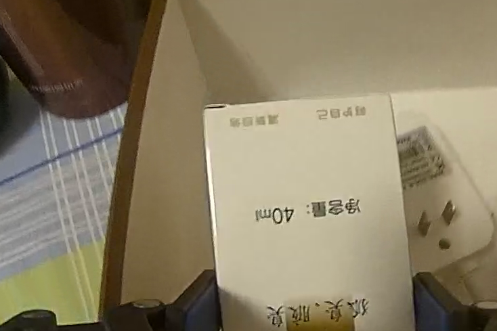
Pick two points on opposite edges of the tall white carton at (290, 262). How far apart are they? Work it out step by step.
Physical size ≈ 5.5 cm
Edges: (215, 269), (408, 253)
Size in the image = √((408 - 215)² + (269 - 253)²) = 194 px
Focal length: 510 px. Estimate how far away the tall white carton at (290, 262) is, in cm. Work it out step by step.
Depth = focal length × physical size / size in the image = 510 × 5.5 / 194 = 14.5 cm
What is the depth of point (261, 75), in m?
0.291
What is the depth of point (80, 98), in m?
0.306
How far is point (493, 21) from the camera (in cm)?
26.0
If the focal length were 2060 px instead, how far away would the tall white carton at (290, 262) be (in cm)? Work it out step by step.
Depth = focal length × physical size / size in the image = 2060 × 5.5 / 194 = 58.4 cm
